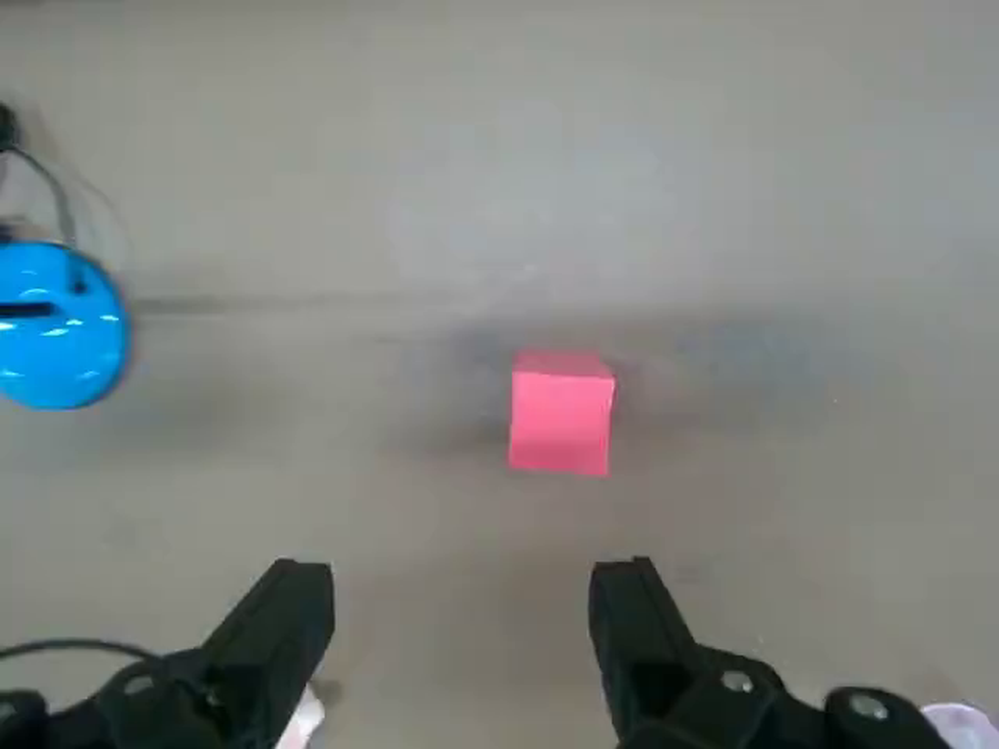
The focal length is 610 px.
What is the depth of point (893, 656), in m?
0.500
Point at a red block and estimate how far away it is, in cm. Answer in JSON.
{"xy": [564, 390], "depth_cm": 35.4}
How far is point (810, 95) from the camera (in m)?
0.432
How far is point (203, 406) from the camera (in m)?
0.505
